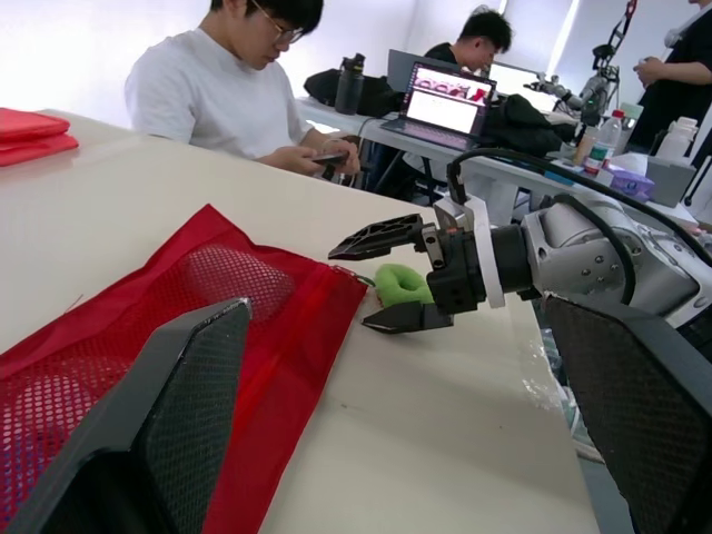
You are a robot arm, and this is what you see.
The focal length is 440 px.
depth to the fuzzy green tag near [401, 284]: 413 millimetres
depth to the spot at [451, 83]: 1466 millimetres
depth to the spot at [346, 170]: 1073 millimetres
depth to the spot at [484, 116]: 1457 millimetres
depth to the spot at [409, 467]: 258 millimetres
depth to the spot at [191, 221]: 396 millimetres
